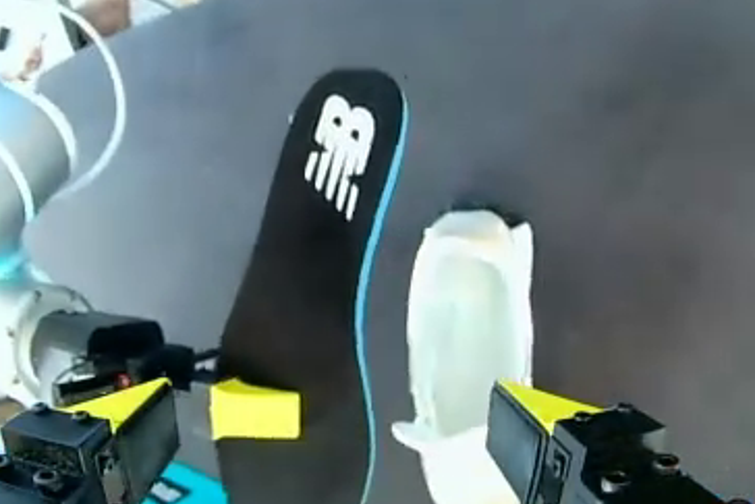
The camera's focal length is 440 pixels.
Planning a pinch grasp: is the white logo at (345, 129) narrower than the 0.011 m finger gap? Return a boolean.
False
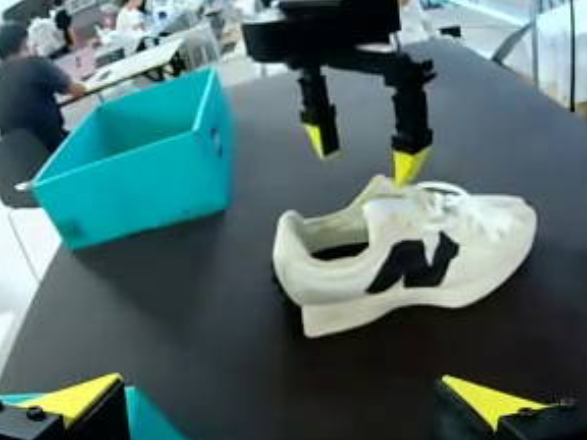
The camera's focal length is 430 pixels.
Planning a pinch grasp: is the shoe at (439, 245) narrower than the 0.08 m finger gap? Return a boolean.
False
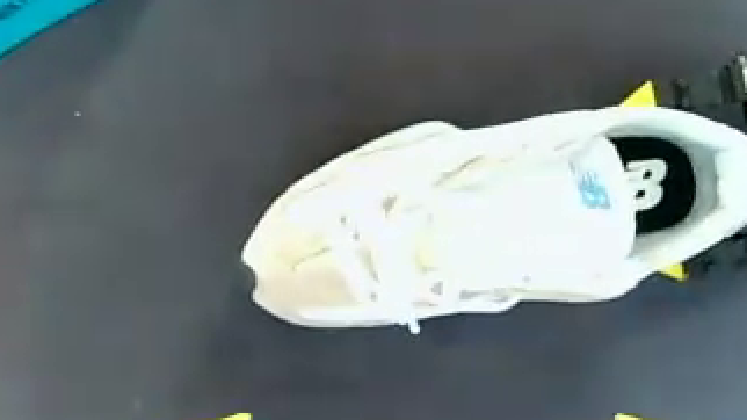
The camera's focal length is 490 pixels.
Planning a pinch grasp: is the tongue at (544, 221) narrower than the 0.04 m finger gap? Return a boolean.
False
